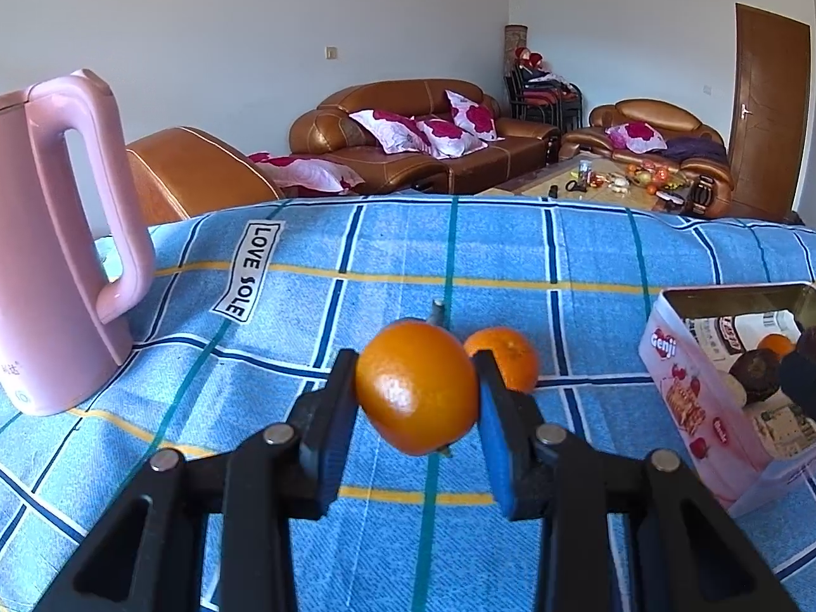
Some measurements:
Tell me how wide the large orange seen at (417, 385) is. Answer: Approx. 1.3 inches.
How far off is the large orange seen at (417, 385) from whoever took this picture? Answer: Approx. 3.7 inches.
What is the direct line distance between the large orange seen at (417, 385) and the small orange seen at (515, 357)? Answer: Approx. 4.6 inches.
